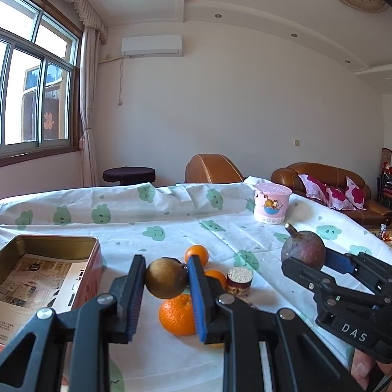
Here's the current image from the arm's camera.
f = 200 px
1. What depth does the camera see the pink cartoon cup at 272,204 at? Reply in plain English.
466mm.
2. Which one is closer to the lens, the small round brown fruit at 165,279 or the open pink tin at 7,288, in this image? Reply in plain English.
The small round brown fruit is the nearer one.
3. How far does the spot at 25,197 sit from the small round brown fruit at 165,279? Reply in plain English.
The distance is about 490mm.
